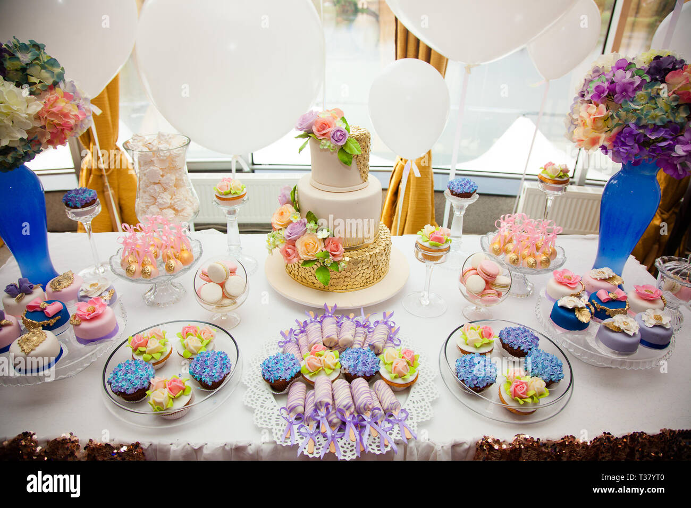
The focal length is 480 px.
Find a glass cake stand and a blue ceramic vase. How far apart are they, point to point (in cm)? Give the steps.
Glass cake stand: pixel (169, 370), depth: about 93.6 cm
Blue ceramic vase: pixel (626, 211), depth: about 111.6 cm
Offset in the image plane: about 104.8 cm
Depth offset = 111.6 - 93.6 = 18.0 cm
Straight-line distance = sqrt(offset in the image plane^2 + depth offset^2) = sqrt(104.8^2 + 18.0^2) = 106.3 cm
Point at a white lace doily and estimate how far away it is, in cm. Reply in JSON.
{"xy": [347, 446], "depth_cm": 81.6}
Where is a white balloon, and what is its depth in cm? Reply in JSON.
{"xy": [409, 106], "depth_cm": 126.2}
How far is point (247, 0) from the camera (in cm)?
103.5
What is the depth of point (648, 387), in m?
0.945
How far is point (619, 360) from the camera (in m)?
0.938
